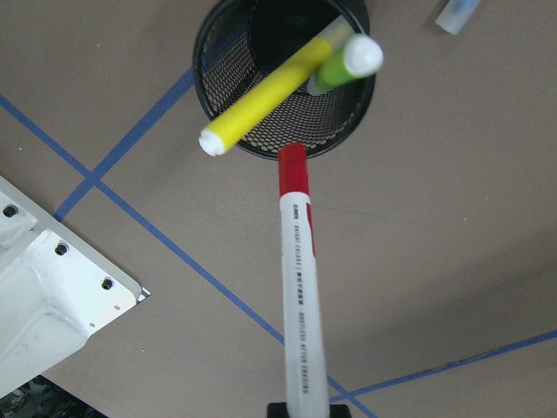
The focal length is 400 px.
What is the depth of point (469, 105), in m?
0.280
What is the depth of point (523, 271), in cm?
35.0
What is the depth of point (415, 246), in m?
0.357
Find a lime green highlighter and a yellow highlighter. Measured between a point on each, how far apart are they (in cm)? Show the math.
Lime green highlighter: at (359, 60), depth ≈ 16.6 cm
Yellow highlighter: at (240, 117), depth ≈ 17.1 cm
Gap across the image ≈ 5.4 cm
Depth gap = 17.1 - 16.6 = 0.5 cm
Straight-line distance = √(gap across the image² + depth gap²) = √(5.4² + 0.5²) = 5.4 cm
